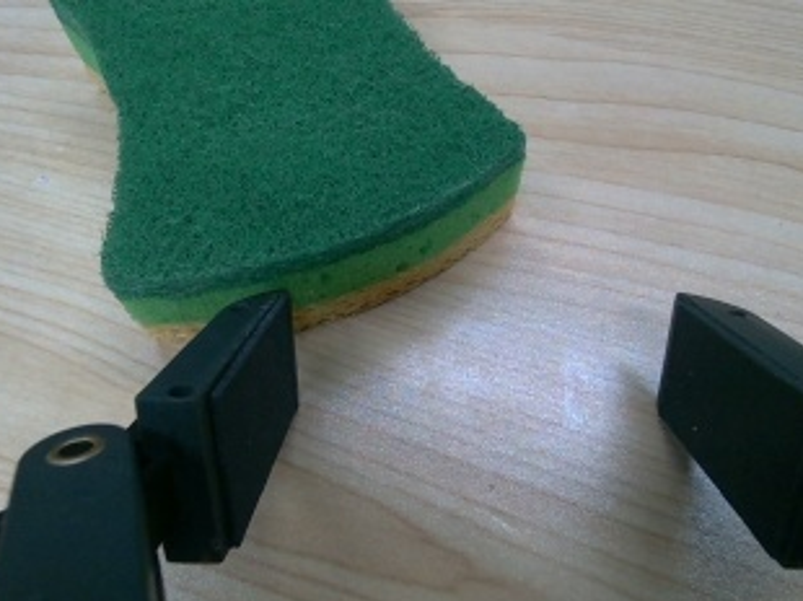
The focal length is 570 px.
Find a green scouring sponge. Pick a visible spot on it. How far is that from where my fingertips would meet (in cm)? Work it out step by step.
Where the fingertips would meet: at (476, 343), depth ≈ 11.2 cm
Green scouring sponge: at (319, 174), depth ≈ 9.9 cm
Forward = object depth - fingertip depth = 9.9 - 11.2 = -1.3 cm
Right of the fingertips ≈ -2.8 cm
Down from the fingertips ≈ -3.0 cm
Total distance = √(forward² + right² + down²) = √((-1.3)² + (-2.8)² + (-3.0)²) = 4.3 cm
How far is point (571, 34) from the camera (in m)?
0.16
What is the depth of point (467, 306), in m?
0.12
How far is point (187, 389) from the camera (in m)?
0.06
